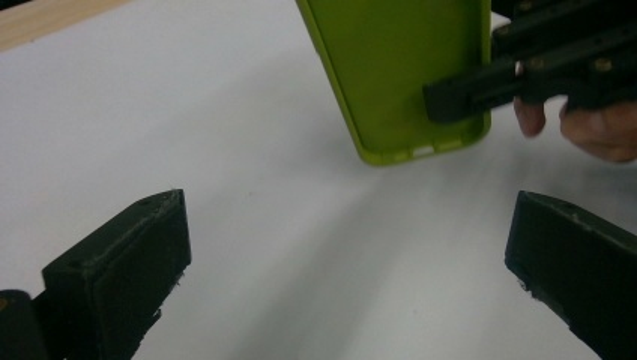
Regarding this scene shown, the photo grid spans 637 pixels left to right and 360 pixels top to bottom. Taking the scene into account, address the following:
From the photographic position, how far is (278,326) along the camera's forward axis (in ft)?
0.58

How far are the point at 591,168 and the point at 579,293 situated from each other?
0.28 meters

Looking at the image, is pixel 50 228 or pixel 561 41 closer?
pixel 561 41

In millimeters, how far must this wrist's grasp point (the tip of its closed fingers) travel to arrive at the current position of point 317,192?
116

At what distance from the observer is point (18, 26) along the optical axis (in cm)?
31.5

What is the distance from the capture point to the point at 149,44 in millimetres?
292

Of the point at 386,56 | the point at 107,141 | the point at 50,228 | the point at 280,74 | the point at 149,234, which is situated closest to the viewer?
the point at 149,234

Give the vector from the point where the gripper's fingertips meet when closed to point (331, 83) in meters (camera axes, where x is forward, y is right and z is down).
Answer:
(0.051, -0.003, -0.056)

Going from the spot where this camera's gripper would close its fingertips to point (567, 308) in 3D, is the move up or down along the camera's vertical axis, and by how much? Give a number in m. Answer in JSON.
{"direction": "down", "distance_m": 0.022}

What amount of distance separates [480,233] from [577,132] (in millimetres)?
91

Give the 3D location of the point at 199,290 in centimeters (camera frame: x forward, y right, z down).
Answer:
(18.3, -6.7, 6.2)

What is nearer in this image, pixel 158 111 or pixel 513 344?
pixel 513 344

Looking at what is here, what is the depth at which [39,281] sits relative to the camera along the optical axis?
0.17 m

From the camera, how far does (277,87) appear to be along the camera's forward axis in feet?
0.93

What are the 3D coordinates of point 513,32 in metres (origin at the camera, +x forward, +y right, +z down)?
(0.166, 0.100, -0.076)

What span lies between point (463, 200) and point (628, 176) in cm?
16.9

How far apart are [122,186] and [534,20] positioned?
0.26m

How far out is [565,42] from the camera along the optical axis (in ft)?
0.55

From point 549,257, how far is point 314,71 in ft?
0.86

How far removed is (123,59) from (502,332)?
1.145 ft

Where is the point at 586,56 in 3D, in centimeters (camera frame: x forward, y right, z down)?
(13.4, 11.1, -5.1)

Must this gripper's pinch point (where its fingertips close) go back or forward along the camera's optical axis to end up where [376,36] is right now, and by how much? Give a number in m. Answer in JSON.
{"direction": "forward", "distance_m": 0.038}

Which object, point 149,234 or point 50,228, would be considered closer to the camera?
point 149,234

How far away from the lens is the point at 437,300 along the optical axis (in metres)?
0.20

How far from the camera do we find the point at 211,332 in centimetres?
17.2

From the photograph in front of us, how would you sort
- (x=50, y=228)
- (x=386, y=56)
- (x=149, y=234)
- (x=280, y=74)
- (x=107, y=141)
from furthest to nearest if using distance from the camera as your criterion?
1. (x=280, y=74)
2. (x=107, y=141)
3. (x=50, y=228)
4. (x=386, y=56)
5. (x=149, y=234)

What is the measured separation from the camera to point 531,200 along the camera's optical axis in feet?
0.27
